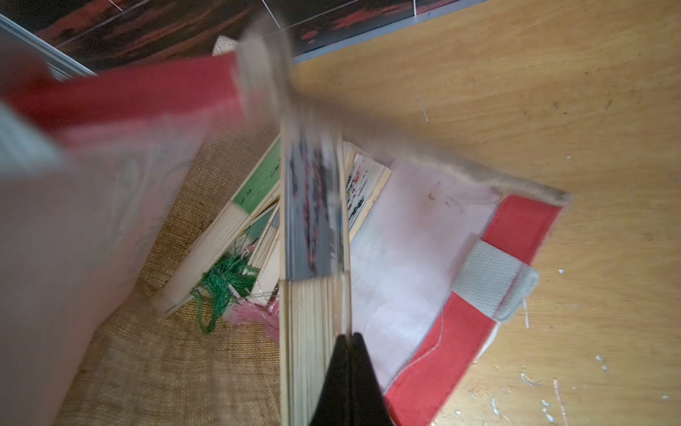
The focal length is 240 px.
1. Give me the range from the camera to the surface at 553,139. Tell me briefly.
The surface at 553,139 is at a depth of 26.4 cm.
2. In three-dimensional space, how far apart are the surface at 608,305 and the surface at 587,326? Tell me briefly.
Taking depth into account, the surface at 608,305 and the surface at 587,326 are 2.6 cm apart.
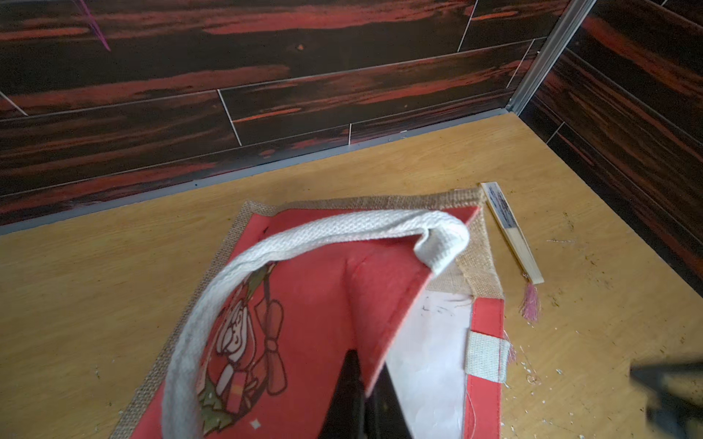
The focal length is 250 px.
3. Give me the range from the camera to the surface at 146,77. Tell me briefly.
The surface at 146,77 is at a depth of 32.2 cm.
4. In three-dimensional space, how far apart are the surface at 146,77 and the surface at 545,154? Tell me briefly.
Taking depth into account, the surface at 146,77 and the surface at 545,154 are 77.6 cm apart.
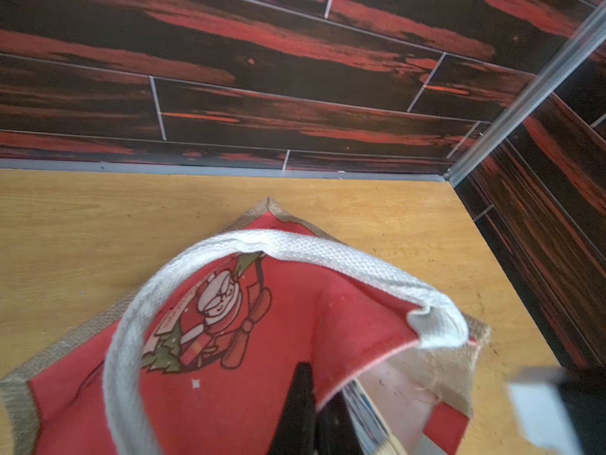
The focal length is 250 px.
5. Give me the range from the camera to the surface at 295,158. Tell me briefly.
The surface at 295,158 is at a depth of 53.8 cm.
6. In three-dimensional space, how far apart are the surface at 295,158 and the surface at 202,96? Tell me briefly.
Taking depth into account, the surface at 295,158 and the surface at 202,96 are 20.7 cm apart.
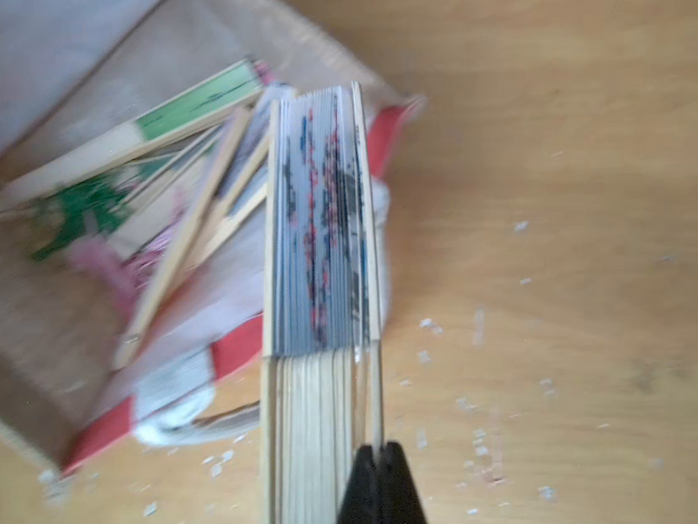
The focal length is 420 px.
7. Give me the range from the camera to the surface at 641,60. Tell me briefly.
The surface at 641,60 is at a depth of 37.4 cm.
8. In three-dimensional space, how far apart are the surface at 154,157 and the surface at 650,417? Tell me briefly.
Taking depth into account, the surface at 154,157 and the surface at 650,417 are 43.6 cm apart.
